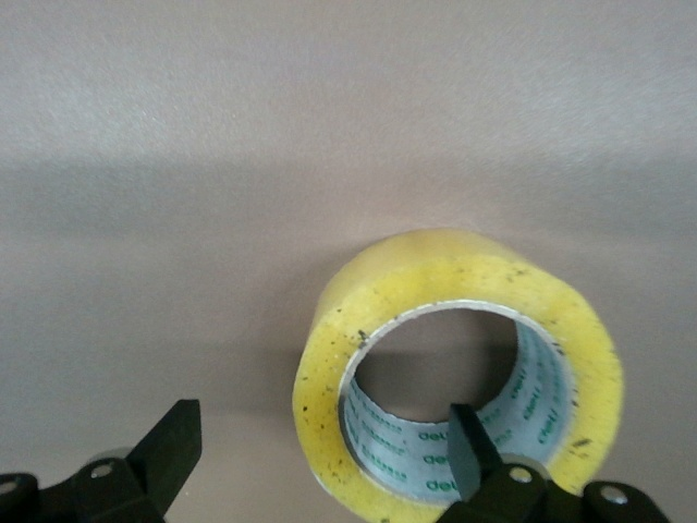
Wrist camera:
Q: how far is it the spot at <300, 507> to the tape located at <457, 371>
Report lengths in centimetres. Round it. Don't use digits.
A: Eleven centimetres.
Q: I need to know which of the spot at <124, 160> and the spot at <300, 507> is farther from the camera.
A: The spot at <300, 507>.
Q: What distance separates the tape located at <457, 371> from the camera in centimetres? Round it. Don't use digits.
A: Nineteen centimetres.
Q: As seen in the photo, which lies farther from the camera: the spot at <393, 36> or the spot at <271, 464>?
A: The spot at <271, 464>.
Q: Give me the depth of the spot at <220, 203>. Report lengths in centimetres. Round it. Don't use digits.
A: Seventeen centimetres.
Q: What's the z-distance of the spot at <280, 199> from the camera in centimetres? Round it. Don't use digits.
A: Seventeen centimetres.
